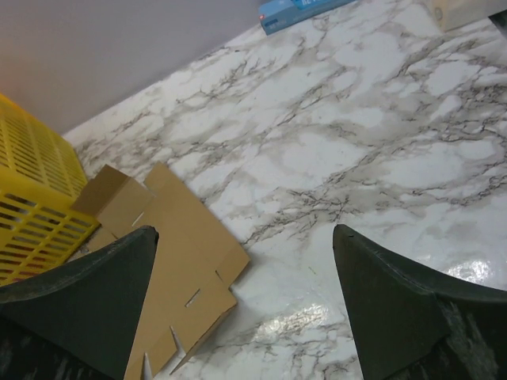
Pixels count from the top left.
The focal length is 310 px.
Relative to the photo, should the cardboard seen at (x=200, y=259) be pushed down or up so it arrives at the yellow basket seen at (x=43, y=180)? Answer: up
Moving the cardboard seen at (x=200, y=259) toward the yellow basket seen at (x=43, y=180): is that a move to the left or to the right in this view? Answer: left
